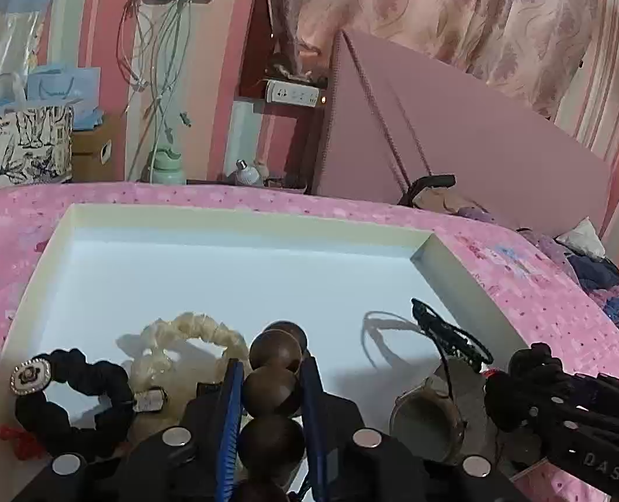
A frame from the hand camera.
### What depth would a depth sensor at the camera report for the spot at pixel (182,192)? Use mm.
347mm

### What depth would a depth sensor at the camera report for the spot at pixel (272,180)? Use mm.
1054mm

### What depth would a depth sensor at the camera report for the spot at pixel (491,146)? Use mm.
1162mm

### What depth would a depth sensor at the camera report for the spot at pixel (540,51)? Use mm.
1079mm

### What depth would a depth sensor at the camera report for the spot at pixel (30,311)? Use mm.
148mm

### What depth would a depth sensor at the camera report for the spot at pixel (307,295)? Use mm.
264mm

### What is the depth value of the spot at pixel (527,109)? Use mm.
1188mm

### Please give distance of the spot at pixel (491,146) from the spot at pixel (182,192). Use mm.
1186mm

